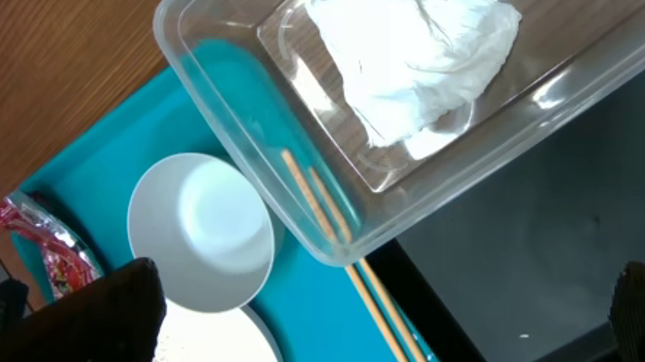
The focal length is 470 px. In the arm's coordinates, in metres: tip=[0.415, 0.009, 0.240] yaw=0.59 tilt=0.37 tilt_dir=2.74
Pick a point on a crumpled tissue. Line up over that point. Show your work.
Crumpled tissue: at (411, 57)
Where the gripper would land: (460, 121)
Gap right in the image ≈ -0.031 m
Gap up in the image ≈ 0.046 m
Image right, in the arm's axes = (cos(yaw), sin(yaw)) = (cos(0.59), sin(0.59)) = (0.831, 0.556)
Image up, in the arm's axes = (-sin(yaw), cos(yaw)) = (-0.556, 0.831)
Move = gap right · image right + gap up · image up = -0.031 · (0.831, 0.556) + 0.046 · (-0.556, 0.831) = (-0.051, 0.021) m
Goal = tip + move = (0.415, 0.009) + (-0.051, 0.021) = (0.364, 0.030) m
Distance to move = √((-0.051)² + 0.021²) = 0.055 m
Lined up before the move (within 0.02 m)? 0.055 ≥ 0.02, so no
